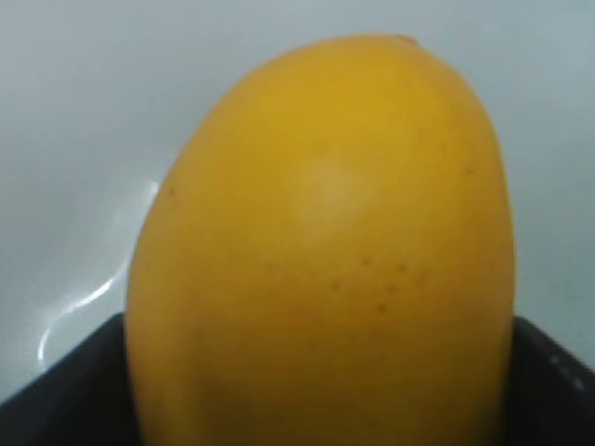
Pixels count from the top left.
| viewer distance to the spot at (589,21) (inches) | 5 |
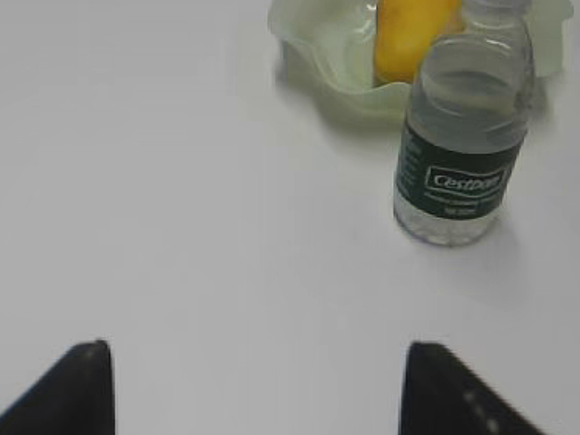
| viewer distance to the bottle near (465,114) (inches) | 15 |
